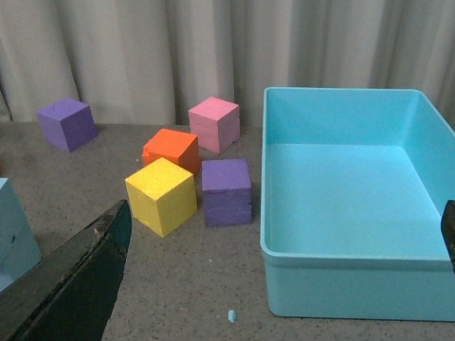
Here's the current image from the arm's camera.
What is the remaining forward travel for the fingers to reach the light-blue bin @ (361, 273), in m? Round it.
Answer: 0.14 meters
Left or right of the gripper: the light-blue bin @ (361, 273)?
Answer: right
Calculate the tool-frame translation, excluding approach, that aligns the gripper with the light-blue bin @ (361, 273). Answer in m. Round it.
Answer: right: 0.09 meters, down: 0.20 meters
